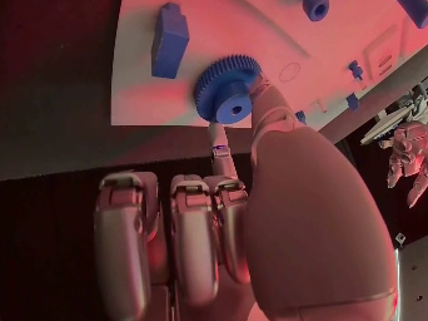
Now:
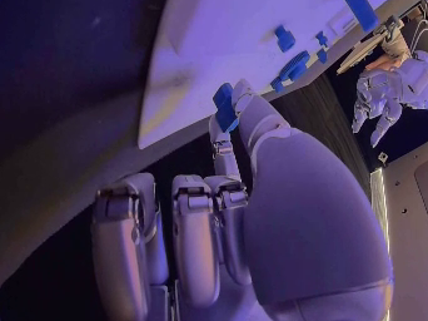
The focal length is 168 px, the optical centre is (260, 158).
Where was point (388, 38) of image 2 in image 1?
[414, 111]
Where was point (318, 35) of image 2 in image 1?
[352, 65]
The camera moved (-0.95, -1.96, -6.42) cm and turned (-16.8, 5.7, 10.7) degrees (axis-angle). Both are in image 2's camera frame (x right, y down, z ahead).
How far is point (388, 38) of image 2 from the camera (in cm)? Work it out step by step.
In image 1: (414, 111)
Lens distortion: too large to triangulate
Depth by eye ~ 109.9 cm
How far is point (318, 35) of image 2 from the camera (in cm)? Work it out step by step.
In image 1: (352, 65)
Lens distortion: too large to triangulate
Depth by eye ~ 21.4 cm
